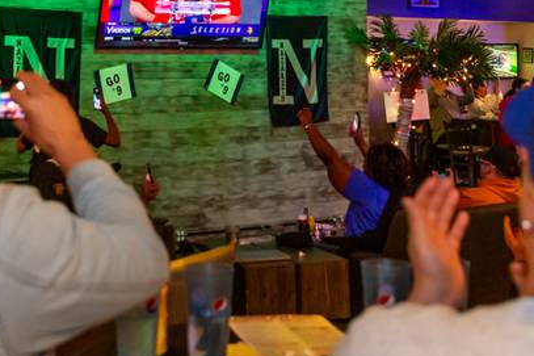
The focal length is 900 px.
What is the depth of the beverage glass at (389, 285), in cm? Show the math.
Edge pixels: (360, 280), (412, 280)
Physical size ≈ 10.1 cm
Size in pixels = 412 - 360 = 52 px
Depth = focal length · physical size / size in pixels = 900 · 10.1 / 52 = 174.8 cm
